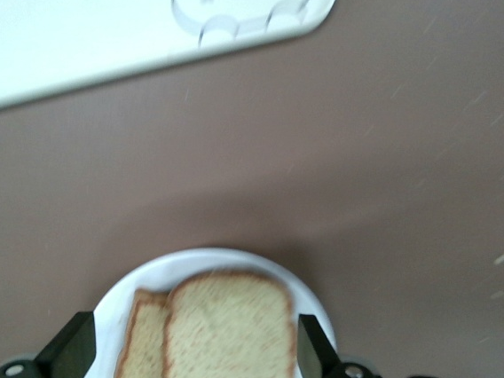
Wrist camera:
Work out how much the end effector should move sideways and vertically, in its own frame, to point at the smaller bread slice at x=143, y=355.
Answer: Left by 5.5 cm; down by 8.7 cm
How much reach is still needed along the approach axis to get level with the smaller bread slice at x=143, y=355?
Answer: About 11.5 cm
